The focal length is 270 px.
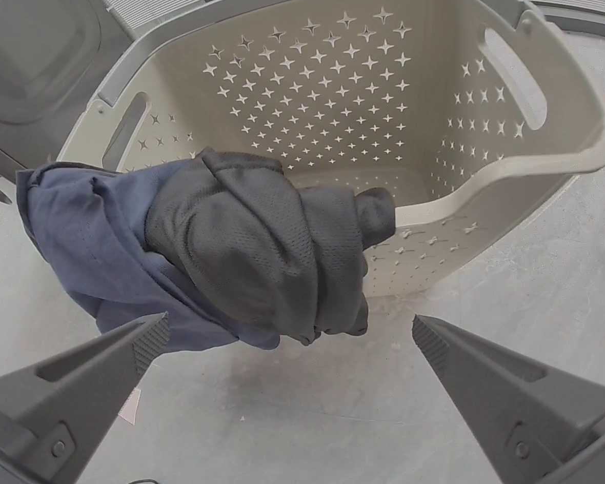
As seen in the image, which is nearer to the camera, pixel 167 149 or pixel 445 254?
pixel 445 254

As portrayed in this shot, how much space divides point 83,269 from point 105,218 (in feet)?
0.147

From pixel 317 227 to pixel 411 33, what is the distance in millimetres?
263

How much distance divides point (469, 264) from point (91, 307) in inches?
18.78

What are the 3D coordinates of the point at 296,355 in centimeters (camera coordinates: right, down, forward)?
(-0.8, 17.9, 41.6)

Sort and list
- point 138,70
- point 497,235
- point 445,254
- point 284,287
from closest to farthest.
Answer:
point 284,287, point 497,235, point 445,254, point 138,70

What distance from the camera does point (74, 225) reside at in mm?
121

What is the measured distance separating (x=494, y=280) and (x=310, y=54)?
1.387 feet

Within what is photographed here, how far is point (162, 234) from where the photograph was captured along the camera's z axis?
132 mm

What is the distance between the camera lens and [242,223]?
126mm

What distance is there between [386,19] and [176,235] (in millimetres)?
289

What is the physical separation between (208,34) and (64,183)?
23.2 centimetres

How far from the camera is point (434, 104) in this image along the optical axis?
0.954ft

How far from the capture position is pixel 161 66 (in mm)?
249

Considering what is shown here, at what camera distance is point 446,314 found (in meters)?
0.380

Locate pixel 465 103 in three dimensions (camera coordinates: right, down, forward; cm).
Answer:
(17.4, -13.5, 22.8)

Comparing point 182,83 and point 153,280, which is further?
point 182,83

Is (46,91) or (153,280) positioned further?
(46,91)

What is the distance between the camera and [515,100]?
0.490 feet

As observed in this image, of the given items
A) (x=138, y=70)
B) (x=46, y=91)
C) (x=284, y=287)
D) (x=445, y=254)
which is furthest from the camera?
(x=46, y=91)

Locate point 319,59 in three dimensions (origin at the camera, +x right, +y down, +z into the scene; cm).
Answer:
(2.4, -21.5, 26.9)

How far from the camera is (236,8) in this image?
8.21 inches

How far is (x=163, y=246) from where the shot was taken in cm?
13.4
